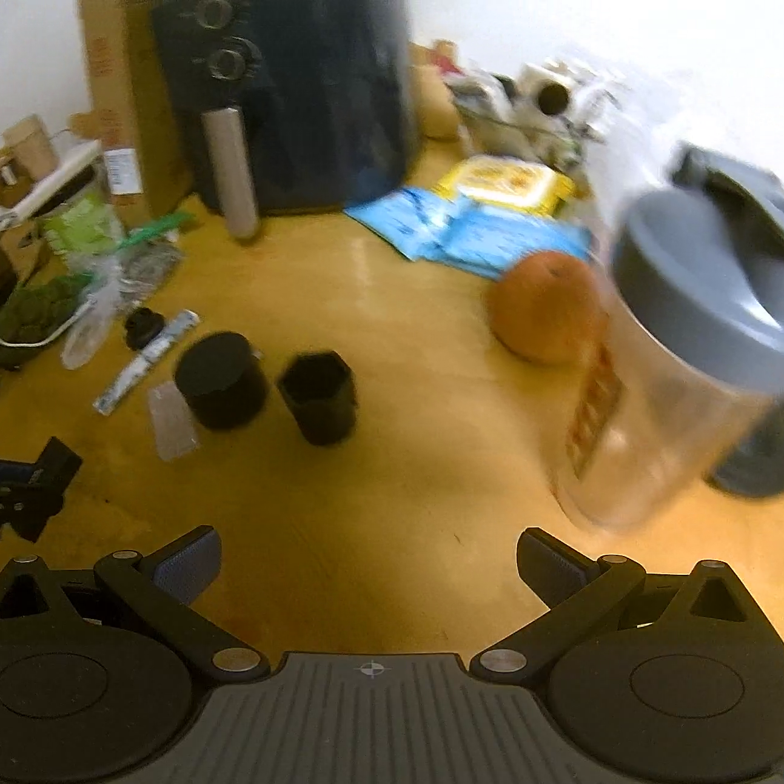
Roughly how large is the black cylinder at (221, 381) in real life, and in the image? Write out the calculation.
Physical size ≈ 5.4 cm
Edge pixels: (185, 400), (258, 363)
Size in the image = √((258 − 185)² + (400 − 363)²) = 82 px
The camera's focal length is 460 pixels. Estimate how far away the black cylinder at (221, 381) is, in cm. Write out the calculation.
Depth = focal length × physical size / size in the image = 460 × 5.4 / 82 = 30.3 cm
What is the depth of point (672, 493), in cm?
18.2
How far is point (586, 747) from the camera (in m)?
0.037
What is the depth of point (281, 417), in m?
0.307
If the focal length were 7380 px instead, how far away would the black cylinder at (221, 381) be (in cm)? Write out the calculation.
Depth = focal length × physical size / size in the image = 7380 × 5.4 / 82 = 486.0 cm
